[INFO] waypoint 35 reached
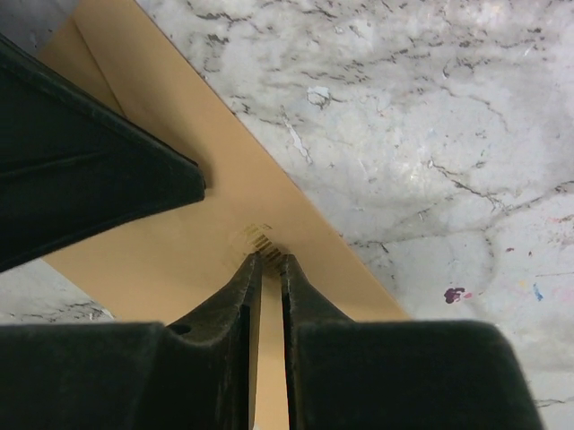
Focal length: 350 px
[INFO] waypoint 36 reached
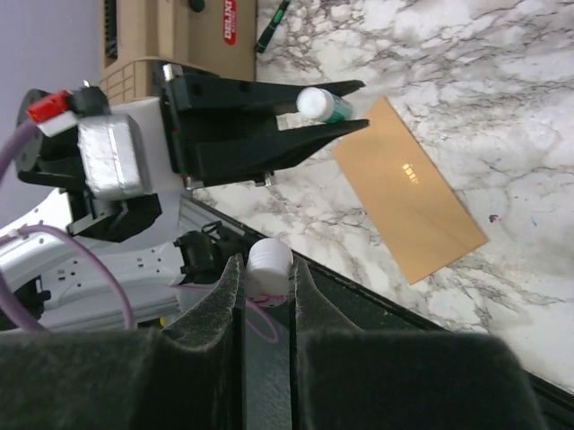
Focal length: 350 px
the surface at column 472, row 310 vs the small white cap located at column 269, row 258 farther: The surface at column 472, row 310.
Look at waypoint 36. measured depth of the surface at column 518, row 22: 340 mm.
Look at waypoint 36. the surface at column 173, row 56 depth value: 499 mm.
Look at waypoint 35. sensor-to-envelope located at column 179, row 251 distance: 153 mm.
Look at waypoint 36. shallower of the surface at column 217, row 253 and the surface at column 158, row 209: The surface at column 158, row 209.
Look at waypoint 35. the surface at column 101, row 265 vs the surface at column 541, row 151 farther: The surface at column 101, row 265.
